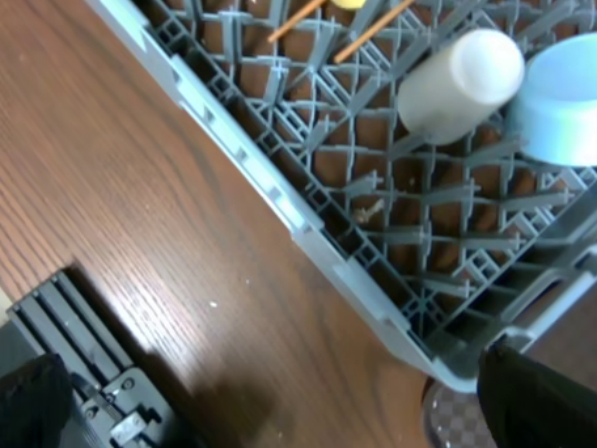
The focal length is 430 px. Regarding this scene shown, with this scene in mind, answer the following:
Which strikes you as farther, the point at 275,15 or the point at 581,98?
the point at 275,15

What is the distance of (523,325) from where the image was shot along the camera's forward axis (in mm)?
335

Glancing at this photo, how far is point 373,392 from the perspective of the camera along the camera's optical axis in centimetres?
40.0

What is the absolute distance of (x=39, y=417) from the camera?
0.272ft

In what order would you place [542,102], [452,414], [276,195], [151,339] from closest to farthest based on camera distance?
1. [276,195]
2. [542,102]
3. [151,339]
4. [452,414]

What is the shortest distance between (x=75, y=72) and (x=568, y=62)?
0.425 metres

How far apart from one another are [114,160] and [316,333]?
0.803ft

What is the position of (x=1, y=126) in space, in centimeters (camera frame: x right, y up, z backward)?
(-27.2, 9.0, -36.7)

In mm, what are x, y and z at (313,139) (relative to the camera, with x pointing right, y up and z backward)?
(13, 76, -386)

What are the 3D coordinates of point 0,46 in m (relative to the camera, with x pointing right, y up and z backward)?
(-0.276, 0.164, -0.370)

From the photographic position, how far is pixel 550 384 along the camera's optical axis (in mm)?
74

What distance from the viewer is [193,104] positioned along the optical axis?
32.1 cm

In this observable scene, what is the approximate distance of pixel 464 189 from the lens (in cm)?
33.9

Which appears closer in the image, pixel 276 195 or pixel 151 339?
pixel 276 195

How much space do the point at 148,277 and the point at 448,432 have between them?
1.033 feet

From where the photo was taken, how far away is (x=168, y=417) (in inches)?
13.70

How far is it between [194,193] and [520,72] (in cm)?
27.9

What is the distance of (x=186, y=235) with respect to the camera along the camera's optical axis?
38.4cm

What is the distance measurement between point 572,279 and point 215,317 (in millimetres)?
292

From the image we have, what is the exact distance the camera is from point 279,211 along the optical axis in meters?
0.344

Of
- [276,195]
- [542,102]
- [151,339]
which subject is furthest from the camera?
[151,339]

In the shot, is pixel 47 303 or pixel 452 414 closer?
pixel 47 303

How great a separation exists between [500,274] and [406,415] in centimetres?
16.0
